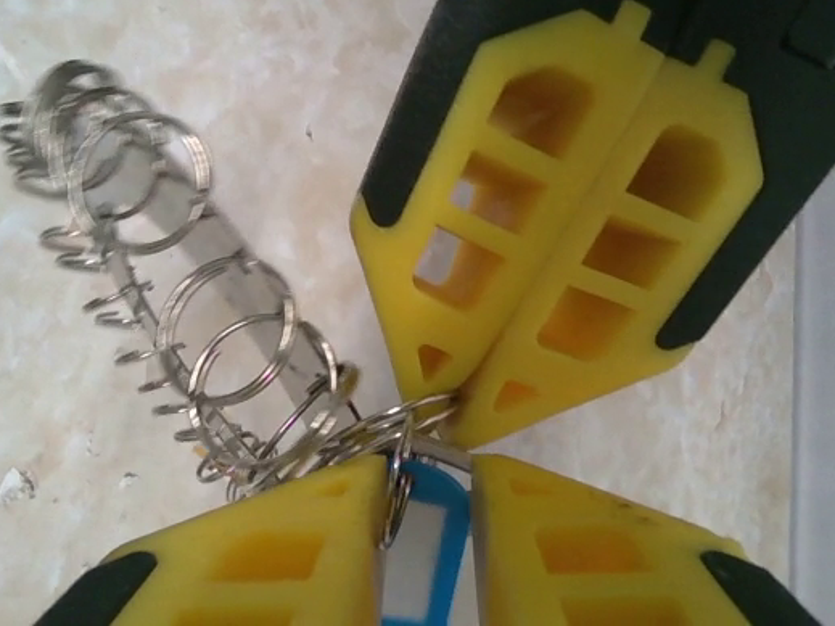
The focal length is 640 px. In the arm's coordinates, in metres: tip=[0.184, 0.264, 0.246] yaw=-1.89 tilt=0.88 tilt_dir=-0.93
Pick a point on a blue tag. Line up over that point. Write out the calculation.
Blue tag: pixel (440, 536)
Where the gripper would land: (427, 484)
Offset right in the image ≈ 0.005 m
Offset up in the image ≈ -0.008 m
Image right, in the arm's axes = (cos(yaw), sin(yaw)) = (cos(-1.89), sin(-1.89)) = (-0.314, -0.949)
Image up, in the arm's axes = (-sin(yaw), cos(yaw)) = (0.949, -0.314)
Move = offset right · image right + offset up · image up = 0.005 · (-0.314, -0.949) + (-0.008) · (0.949, -0.314) = (-0.009, -0.002) m
Goal = tip + move = (0.184, 0.264) + (-0.009, -0.002) = (0.175, 0.262) m
Distance to move = √((-0.009)² + (-0.002)²) = 0.009 m
Lined up before the move (within 0.02 m)? 0.009 < 0.02, so yes
